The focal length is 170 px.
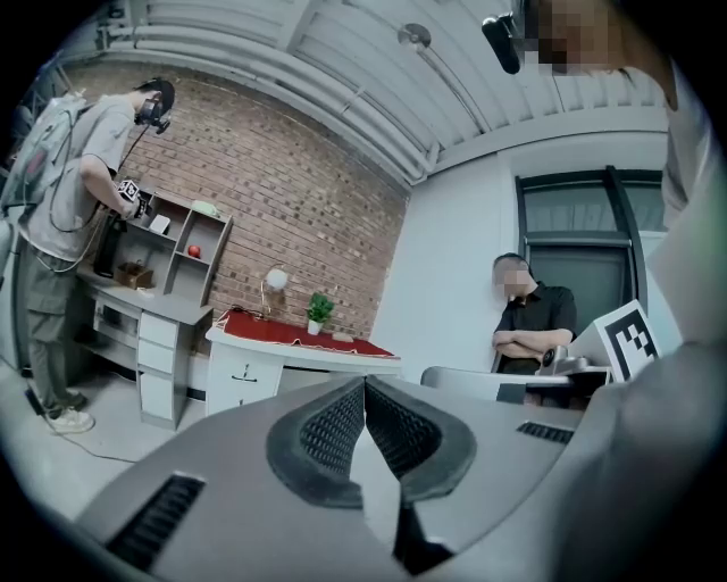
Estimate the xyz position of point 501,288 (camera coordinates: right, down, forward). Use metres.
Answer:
(0.828, -0.022, 0.868)

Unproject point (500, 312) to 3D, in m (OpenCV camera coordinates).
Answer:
(0.832, 0.123, 0.879)

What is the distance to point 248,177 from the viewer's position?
0.986 meters

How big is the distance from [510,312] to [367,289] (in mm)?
1186

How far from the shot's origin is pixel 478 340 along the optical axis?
0.927 meters

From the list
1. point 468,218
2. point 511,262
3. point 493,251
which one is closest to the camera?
point 511,262

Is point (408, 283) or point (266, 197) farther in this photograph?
point (408, 283)

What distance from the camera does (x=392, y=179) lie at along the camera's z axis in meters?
1.752

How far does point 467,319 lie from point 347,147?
1.867 metres

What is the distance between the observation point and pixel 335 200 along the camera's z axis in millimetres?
1400

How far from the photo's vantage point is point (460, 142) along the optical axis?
1.375 meters

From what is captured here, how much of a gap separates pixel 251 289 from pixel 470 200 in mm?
1914

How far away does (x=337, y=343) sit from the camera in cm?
110.9

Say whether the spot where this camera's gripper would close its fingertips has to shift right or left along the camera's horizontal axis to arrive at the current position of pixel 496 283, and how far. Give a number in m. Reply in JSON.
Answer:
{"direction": "right", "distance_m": 0.803}

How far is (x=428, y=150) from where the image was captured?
1552mm

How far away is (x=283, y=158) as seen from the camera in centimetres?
110.4

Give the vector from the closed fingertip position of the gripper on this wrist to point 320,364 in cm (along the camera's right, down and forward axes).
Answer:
(-23.1, 32.8, 74.0)

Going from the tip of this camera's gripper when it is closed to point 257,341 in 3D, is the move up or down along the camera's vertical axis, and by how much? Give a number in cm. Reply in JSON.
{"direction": "down", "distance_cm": 16.3}

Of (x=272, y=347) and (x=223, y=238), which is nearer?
(x=272, y=347)

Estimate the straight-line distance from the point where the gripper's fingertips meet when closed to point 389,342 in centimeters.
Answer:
144.5

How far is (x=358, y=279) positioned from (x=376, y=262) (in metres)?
0.274

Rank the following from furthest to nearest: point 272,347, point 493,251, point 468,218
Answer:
point 468,218 → point 493,251 → point 272,347

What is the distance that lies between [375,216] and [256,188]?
43.41 inches

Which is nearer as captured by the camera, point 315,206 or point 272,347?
point 272,347

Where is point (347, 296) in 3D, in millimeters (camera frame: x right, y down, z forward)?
(-148, 39, 1545)

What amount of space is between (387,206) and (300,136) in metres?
1.090

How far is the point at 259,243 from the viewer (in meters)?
1.103
